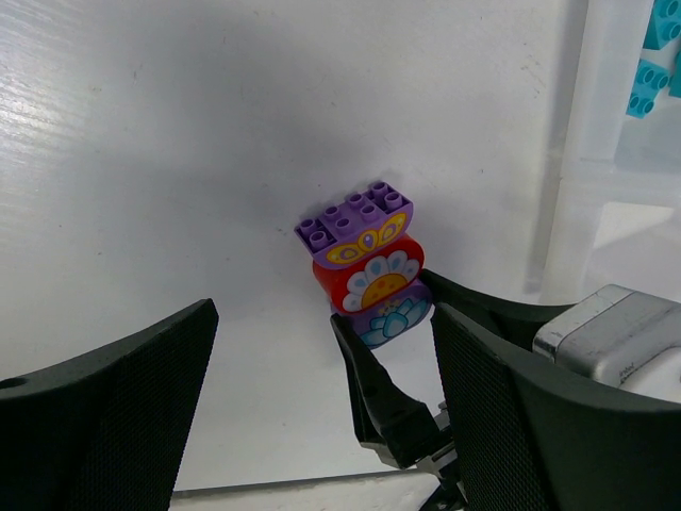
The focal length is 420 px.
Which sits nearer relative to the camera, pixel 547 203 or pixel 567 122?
pixel 567 122

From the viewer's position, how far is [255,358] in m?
0.289

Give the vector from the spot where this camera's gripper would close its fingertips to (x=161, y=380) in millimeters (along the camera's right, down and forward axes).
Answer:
(-40, 14, -43)

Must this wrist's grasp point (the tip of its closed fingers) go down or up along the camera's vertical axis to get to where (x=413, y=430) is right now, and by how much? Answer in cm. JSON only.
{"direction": "down", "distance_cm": 5.4}

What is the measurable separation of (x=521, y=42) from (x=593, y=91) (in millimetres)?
50

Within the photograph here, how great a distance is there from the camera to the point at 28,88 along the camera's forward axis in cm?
16.5

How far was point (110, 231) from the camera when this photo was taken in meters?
0.206

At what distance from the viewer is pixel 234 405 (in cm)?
30.5

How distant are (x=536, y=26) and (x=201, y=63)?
19.0 cm

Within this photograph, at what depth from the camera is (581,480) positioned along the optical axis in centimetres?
6.1

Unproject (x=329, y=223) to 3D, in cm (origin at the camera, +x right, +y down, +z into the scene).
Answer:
(-0.5, -2.0, 23.5)

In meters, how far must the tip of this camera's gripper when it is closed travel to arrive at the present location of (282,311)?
0.132

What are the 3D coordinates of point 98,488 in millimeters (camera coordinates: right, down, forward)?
(-47, 45, 80)

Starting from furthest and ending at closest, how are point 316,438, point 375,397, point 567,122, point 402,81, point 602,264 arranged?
point 602,264, point 316,438, point 567,122, point 402,81, point 375,397

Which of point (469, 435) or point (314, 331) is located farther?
point (314, 331)

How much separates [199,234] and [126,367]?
14.4 cm

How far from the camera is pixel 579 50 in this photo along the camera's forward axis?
10.19 inches

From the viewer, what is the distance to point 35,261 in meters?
0.199

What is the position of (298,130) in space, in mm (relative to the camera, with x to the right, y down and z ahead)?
(-21, -66, 216)

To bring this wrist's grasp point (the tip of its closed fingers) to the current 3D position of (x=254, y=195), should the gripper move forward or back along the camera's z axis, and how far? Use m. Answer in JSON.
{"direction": "forward", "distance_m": 0.076}

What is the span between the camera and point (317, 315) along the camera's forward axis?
29.0cm

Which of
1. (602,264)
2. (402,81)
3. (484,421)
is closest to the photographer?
(484,421)

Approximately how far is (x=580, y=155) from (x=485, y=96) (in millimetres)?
75

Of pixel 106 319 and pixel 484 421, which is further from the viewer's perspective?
pixel 106 319

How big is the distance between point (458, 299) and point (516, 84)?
137 millimetres

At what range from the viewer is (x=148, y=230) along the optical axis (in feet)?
0.699

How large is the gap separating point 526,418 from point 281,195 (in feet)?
0.597
